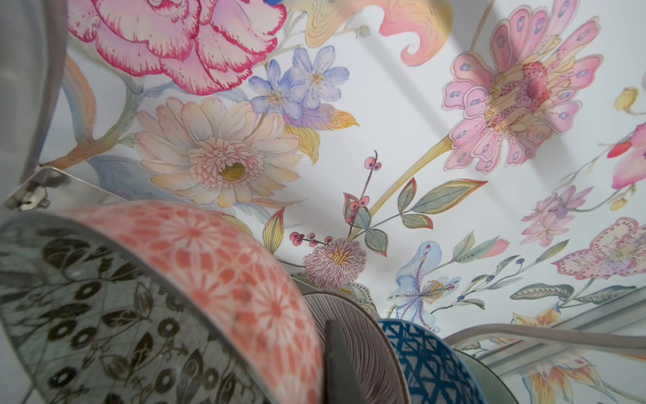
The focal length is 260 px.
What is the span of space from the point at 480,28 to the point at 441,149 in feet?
0.33

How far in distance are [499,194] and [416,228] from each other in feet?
0.33

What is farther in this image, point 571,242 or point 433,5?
point 571,242

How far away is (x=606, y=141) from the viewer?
292mm

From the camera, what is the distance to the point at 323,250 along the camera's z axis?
1.083ft

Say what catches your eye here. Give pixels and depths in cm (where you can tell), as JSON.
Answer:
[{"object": "blue triangle bowl", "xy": [432, 369], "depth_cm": 21.1}, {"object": "coral bowl", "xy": [229, 273]}, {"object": "ribbed bowl", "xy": [354, 349]}]

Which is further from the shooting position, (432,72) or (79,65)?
(432,72)

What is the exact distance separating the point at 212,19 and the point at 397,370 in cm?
22.5

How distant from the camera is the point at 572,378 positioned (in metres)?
0.51

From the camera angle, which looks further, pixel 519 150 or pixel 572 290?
pixel 572 290

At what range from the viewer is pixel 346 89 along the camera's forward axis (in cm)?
21.7

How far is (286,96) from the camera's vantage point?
0.692 ft

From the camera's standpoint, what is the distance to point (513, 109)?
0.25 meters

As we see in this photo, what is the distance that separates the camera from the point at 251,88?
20.2 cm

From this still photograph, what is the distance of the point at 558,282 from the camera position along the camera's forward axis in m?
0.45

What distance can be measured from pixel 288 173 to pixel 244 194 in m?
0.05

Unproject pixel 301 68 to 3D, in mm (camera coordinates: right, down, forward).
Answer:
(-17, -99, 200)

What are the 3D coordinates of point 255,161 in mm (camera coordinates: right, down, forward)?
(-64, -36, 241)
